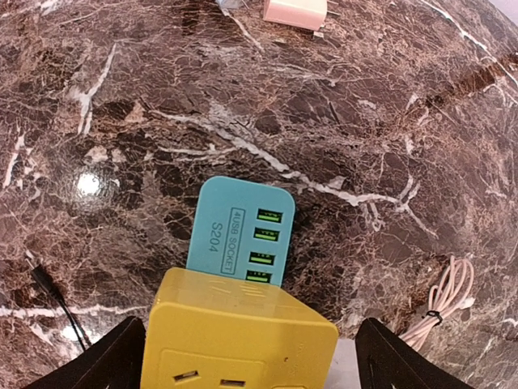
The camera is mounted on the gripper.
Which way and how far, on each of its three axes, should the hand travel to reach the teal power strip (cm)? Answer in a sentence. Relative to the gripper's fingertips, the teal power strip is positioned 0.4 cm left, 1.8 cm up and 5.6 cm forward.
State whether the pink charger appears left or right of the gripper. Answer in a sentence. The lateral correction needed for the pink charger is to the right.
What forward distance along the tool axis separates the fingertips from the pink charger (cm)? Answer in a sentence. The gripper's remaining advance to be level with the pink charger is 14.2 cm.
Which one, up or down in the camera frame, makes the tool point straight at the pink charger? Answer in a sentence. As shown by the wrist cam, the gripper reaches the pink charger in aim by moving up.
